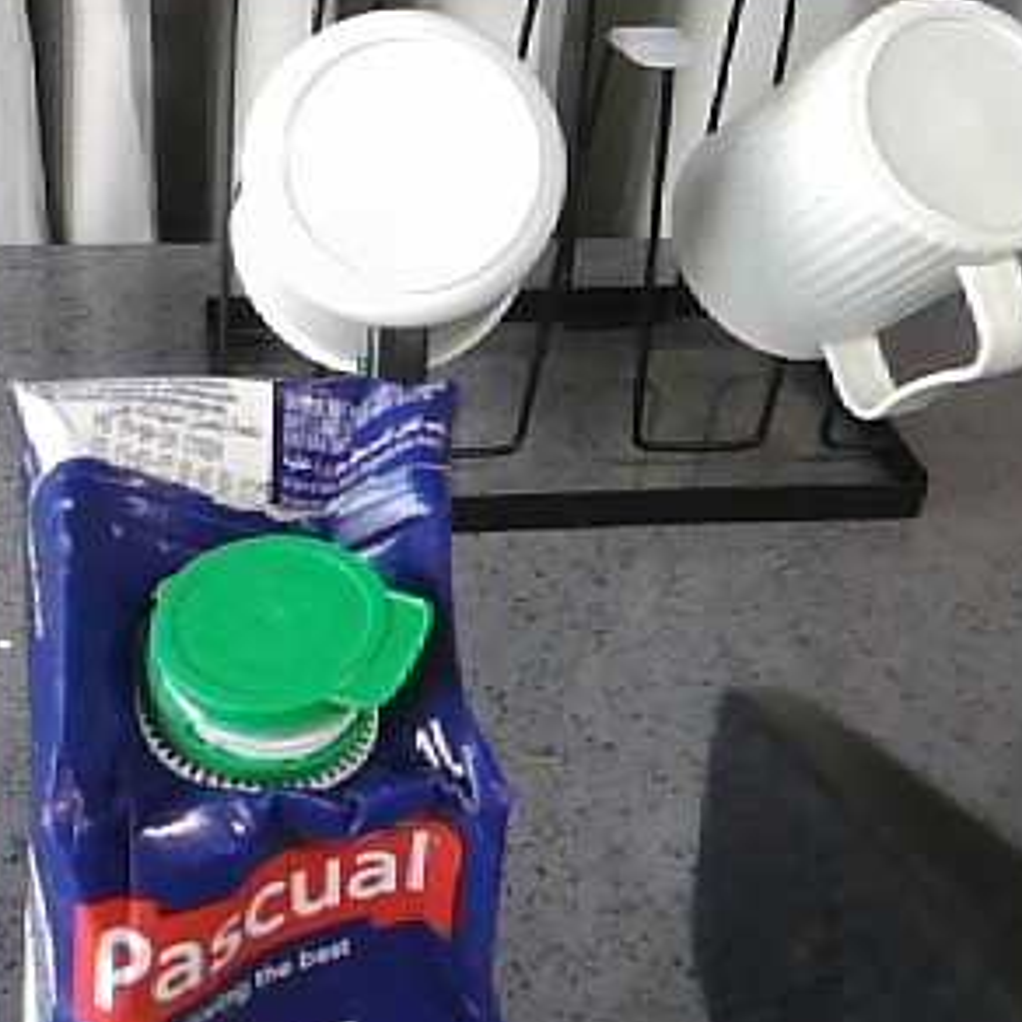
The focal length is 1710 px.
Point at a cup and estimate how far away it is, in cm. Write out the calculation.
Position in the image: (901, 173)
Edges: (797, 75), (1017, 365)
Size in pixels = √((1017 - 797)² + (365 - 75)²) = 364 px
Physical size ≈ 10.0 cm
Depth = focal length × physical size / size in pixels = 1710 × 10.0 / 364 = 47.0 cm
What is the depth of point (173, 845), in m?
0.205
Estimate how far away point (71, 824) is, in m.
0.203
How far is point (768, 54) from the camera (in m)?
0.603
